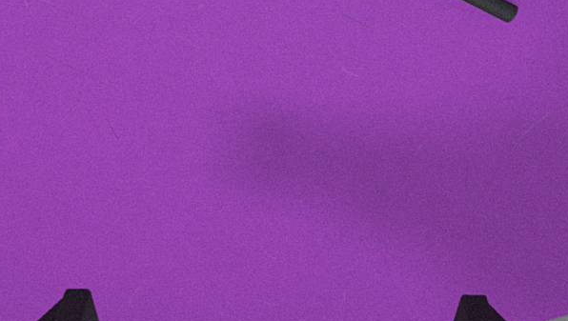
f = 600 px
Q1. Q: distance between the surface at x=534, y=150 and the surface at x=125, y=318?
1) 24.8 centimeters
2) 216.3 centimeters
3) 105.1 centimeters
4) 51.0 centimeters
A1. 1)

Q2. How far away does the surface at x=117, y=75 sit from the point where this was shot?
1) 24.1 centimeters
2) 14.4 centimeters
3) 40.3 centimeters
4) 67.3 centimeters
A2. 1)

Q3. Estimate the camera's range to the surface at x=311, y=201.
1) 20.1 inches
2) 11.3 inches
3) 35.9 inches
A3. 2)

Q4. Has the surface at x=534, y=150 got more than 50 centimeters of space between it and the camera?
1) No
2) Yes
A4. 1)

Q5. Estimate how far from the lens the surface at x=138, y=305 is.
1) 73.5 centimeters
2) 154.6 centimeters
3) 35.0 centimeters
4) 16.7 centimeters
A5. 3)

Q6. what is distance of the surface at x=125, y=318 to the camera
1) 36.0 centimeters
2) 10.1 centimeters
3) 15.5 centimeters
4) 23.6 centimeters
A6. 1)

